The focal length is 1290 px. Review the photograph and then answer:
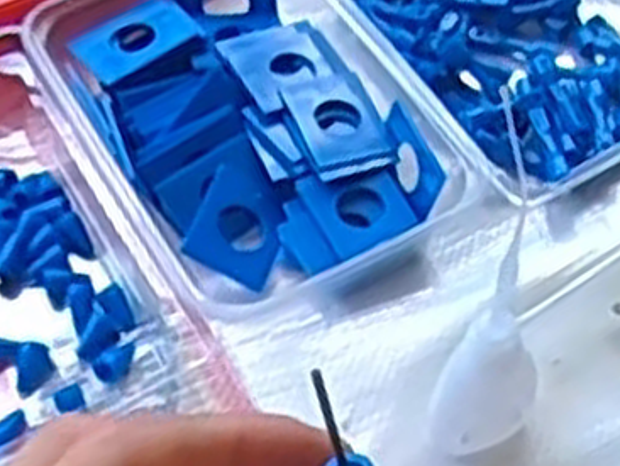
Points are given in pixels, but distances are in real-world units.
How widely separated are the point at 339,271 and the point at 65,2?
0.498 ft

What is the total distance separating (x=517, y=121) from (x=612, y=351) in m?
0.104

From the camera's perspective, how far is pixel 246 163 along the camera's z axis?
47.9 cm

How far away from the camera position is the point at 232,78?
1.615 ft

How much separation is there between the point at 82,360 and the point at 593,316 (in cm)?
17.4

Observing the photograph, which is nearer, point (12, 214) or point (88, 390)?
point (88, 390)

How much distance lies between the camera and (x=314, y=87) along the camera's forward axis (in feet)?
1.609

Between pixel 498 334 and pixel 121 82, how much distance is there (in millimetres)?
199

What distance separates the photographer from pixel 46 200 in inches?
19.19

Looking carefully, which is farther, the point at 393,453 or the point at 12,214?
the point at 12,214

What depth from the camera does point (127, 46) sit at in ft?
1.667

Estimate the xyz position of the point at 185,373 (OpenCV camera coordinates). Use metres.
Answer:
(-0.041, 0.047, 0.446)

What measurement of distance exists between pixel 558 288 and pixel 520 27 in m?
0.132

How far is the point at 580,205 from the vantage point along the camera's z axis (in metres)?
0.483

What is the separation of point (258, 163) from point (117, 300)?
0.228 feet

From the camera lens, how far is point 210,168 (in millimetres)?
480

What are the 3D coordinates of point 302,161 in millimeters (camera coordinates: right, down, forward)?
(-3, -26, 473)

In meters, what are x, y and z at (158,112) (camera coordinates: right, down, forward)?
(-0.055, -0.044, 0.485)

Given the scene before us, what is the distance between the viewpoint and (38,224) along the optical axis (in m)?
0.481

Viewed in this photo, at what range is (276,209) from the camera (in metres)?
0.475
